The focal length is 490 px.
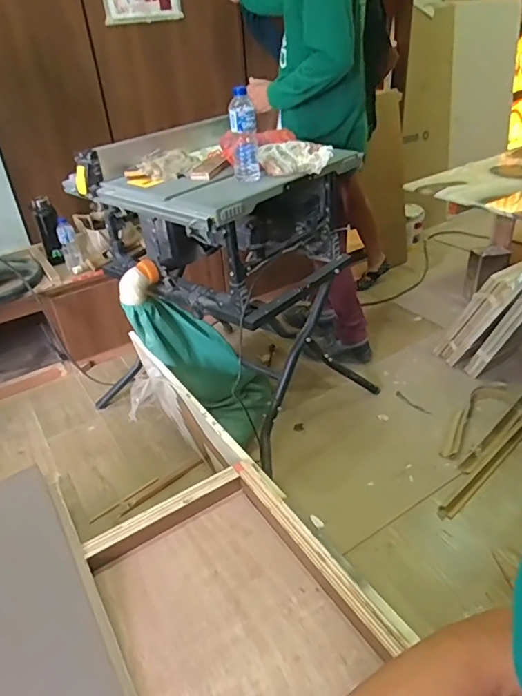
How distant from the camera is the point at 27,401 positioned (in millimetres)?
2050

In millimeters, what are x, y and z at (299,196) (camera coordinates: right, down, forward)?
(113, -447, 1452)

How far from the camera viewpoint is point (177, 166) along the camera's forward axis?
4.323 feet

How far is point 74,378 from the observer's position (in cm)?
211.1

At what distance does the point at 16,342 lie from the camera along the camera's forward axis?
218.7 cm

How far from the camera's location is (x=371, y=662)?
77.2 centimetres

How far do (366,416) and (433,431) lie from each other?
0.23 meters

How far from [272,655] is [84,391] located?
1492 mm

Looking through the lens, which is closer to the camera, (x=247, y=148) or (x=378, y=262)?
(x=247, y=148)

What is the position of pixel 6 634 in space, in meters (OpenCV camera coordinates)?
(-0.447, 0.503, 0.865)

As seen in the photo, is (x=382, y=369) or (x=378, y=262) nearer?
(x=382, y=369)

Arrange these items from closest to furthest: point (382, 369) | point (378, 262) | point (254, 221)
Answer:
point (254, 221), point (382, 369), point (378, 262)

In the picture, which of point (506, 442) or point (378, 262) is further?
point (378, 262)

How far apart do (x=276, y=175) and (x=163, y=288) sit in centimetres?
46.3

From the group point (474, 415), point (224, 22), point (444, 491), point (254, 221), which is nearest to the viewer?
point (254, 221)

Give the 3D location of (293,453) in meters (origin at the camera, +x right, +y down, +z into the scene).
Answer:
(0.109, 0.350, 1.635)

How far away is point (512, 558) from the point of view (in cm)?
129.8

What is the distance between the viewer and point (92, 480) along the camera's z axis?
64.66 inches

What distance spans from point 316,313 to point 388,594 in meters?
0.80

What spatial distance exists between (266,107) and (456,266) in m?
1.35

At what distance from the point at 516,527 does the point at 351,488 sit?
463mm

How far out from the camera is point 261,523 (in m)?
1.01

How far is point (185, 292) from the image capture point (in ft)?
4.60
